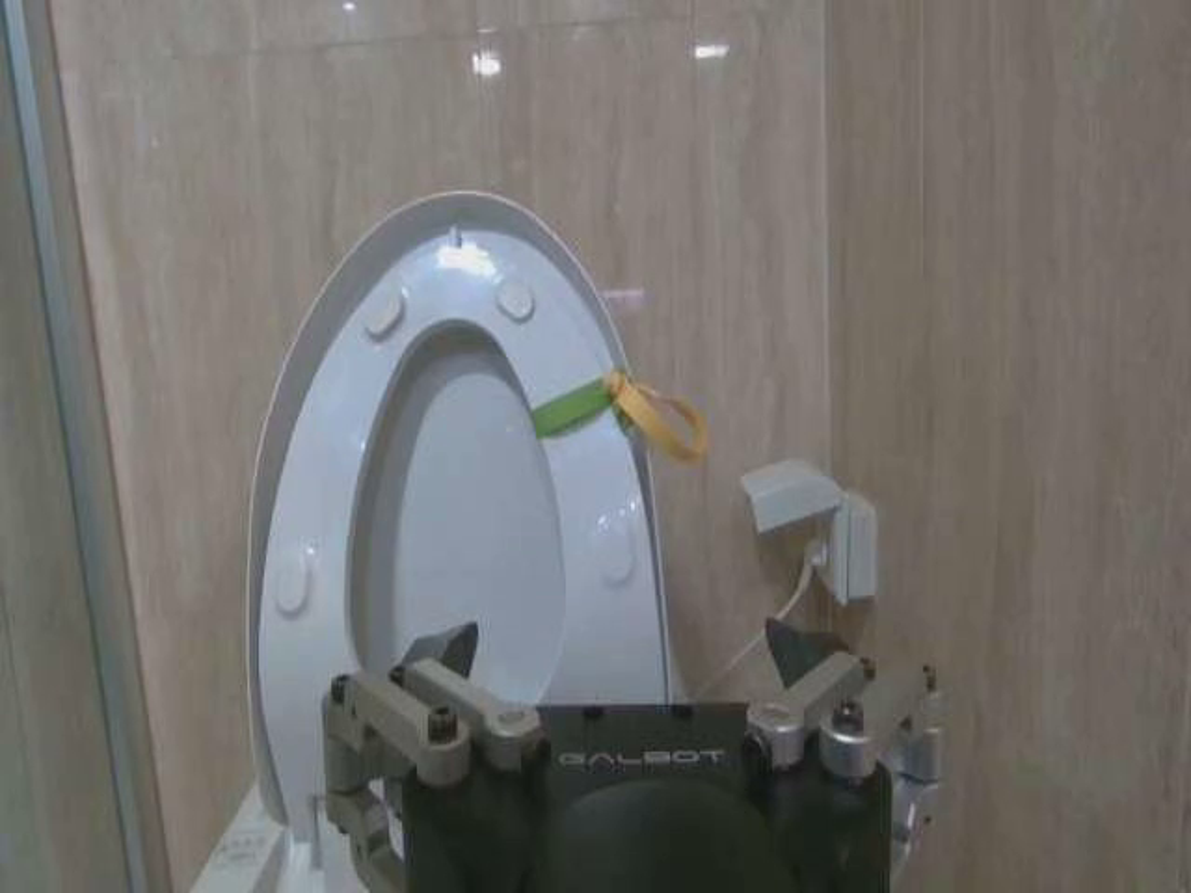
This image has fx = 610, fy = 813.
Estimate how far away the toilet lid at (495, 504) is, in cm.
56.6
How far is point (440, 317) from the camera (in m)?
0.592
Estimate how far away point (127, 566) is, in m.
0.917
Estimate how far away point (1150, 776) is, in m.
0.400
